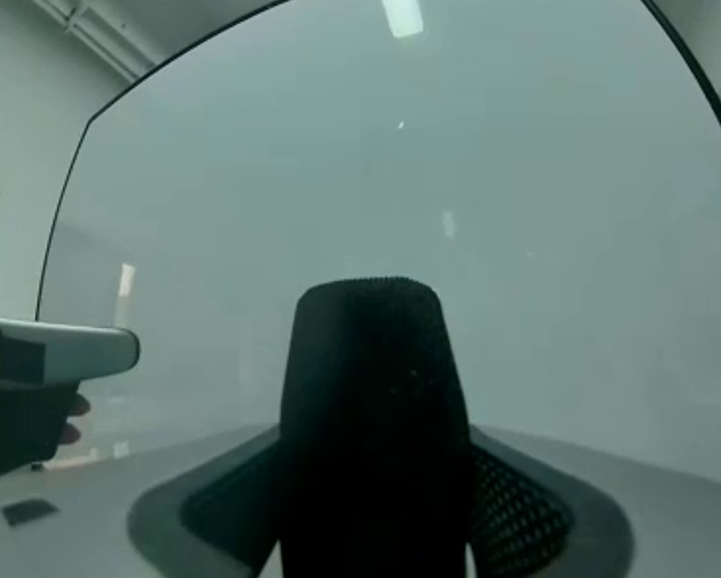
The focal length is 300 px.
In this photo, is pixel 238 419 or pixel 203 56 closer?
pixel 238 419

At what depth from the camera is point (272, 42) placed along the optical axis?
0.35 meters

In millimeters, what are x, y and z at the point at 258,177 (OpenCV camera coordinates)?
(-111, -119, 299)

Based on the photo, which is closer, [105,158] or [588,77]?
[588,77]

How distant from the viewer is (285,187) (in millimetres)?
284

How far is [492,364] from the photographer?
201mm

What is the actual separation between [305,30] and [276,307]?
381mm

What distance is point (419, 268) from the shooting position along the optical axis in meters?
0.23

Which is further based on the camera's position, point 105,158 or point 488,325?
point 105,158

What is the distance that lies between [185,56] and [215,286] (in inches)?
19.66

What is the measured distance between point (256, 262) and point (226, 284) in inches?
1.62

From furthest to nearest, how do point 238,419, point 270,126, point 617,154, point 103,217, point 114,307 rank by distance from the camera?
point 103,217 → point 114,307 → point 270,126 → point 238,419 → point 617,154

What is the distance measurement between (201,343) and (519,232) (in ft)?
1.04

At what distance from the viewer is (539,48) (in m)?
0.22

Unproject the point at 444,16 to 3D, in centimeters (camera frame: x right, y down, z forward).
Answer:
(9.7, -31.8, 26.3)

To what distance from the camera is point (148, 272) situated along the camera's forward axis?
1.108 feet

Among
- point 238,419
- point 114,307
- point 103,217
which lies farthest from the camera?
point 103,217

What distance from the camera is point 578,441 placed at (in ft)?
0.56

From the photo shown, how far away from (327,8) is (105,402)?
649mm

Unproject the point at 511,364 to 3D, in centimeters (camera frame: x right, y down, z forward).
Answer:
(10.9, 5.5, 19.7)

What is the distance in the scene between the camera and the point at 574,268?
7.53 inches

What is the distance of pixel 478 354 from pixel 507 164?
6.17 inches

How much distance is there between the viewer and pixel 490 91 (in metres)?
0.23
